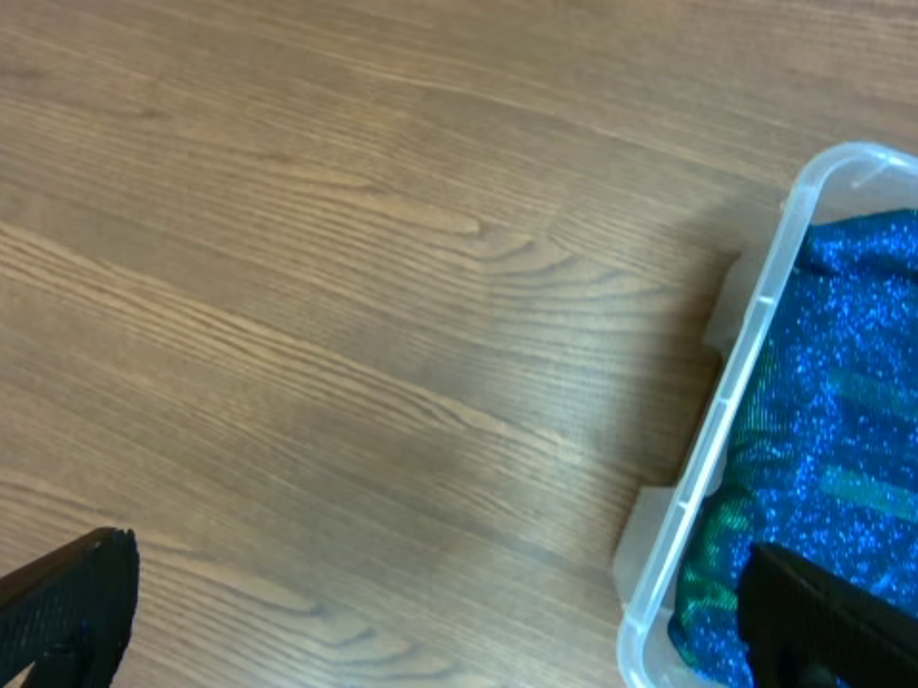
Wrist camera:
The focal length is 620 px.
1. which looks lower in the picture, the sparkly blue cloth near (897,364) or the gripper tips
the gripper tips
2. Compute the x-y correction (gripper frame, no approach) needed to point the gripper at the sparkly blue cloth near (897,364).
right: 21.6 cm / down: 6.1 cm
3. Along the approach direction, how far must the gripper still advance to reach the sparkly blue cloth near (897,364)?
18.4 cm
